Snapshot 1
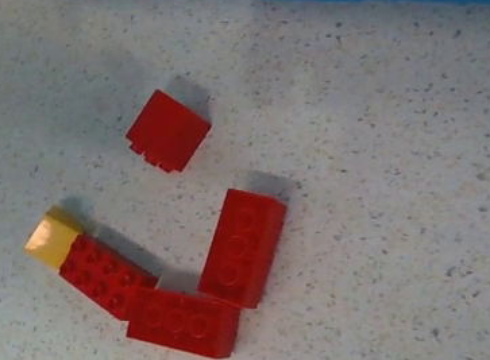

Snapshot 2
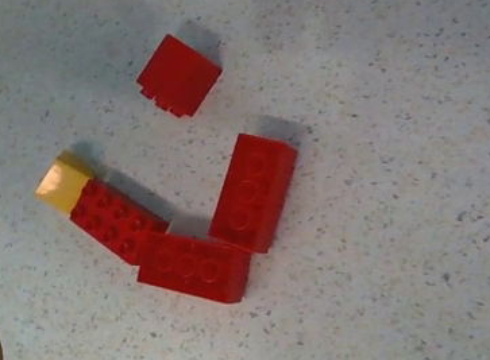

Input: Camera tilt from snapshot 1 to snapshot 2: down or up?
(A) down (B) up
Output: (A)
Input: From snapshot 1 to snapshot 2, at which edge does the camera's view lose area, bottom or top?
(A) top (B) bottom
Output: (A)
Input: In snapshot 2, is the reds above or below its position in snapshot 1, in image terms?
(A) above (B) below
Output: (A)
